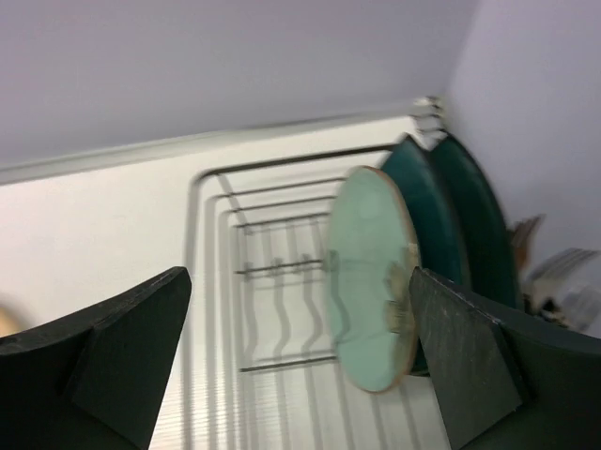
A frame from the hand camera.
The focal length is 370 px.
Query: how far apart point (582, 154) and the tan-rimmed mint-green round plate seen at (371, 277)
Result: 229 mm
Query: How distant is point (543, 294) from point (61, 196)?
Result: 598 mm
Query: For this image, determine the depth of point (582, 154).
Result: 334 mm
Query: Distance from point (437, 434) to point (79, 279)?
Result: 448 mm
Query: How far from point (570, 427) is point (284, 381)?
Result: 358 mm
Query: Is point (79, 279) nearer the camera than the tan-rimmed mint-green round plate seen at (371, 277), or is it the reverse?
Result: the tan-rimmed mint-green round plate seen at (371, 277)
